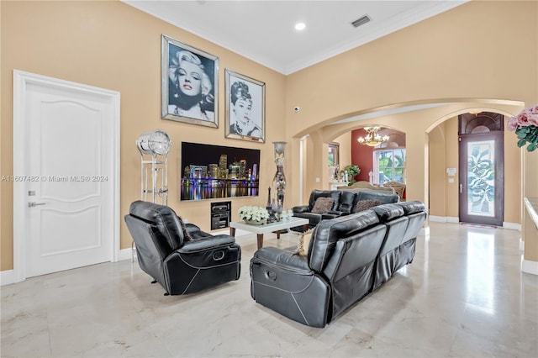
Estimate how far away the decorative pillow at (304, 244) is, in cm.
234.6
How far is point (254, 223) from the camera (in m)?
4.146
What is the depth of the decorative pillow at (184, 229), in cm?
281.4
